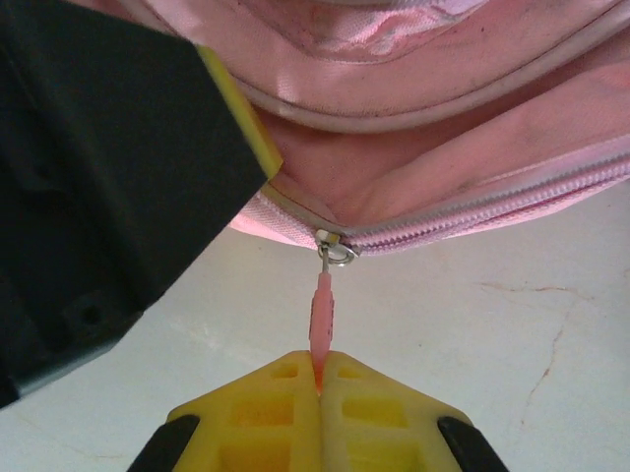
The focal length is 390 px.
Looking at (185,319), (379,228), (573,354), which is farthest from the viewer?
(185,319)

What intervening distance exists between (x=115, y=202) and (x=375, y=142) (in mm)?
114

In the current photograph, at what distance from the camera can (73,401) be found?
0.200 meters

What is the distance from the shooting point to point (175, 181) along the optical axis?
0.230 feet

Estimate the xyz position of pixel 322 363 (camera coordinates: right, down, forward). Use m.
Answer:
(0.002, 0.030, 0.089)

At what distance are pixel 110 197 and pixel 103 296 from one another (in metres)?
0.016

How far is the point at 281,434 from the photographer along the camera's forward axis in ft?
0.207

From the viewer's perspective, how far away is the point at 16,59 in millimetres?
60

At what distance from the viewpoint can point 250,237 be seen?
0.181 m

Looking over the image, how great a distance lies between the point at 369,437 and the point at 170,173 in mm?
57

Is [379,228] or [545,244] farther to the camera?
[545,244]

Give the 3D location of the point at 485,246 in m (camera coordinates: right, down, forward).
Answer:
(0.074, 0.005, 0.163)

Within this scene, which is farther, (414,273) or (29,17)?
(414,273)

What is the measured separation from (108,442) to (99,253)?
18.4cm

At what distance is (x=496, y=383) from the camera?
0.162m

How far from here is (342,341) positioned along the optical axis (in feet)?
0.570

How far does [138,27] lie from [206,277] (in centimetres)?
12.7

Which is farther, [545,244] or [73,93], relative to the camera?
[545,244]

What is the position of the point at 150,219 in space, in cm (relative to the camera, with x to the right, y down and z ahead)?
(-2.7, -0.2, 6.4)

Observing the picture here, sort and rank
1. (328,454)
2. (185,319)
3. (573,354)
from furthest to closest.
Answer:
(185,319), (573,354), (328,454)

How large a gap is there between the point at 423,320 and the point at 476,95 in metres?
0.093

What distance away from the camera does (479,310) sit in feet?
0.535

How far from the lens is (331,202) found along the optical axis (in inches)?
6.22
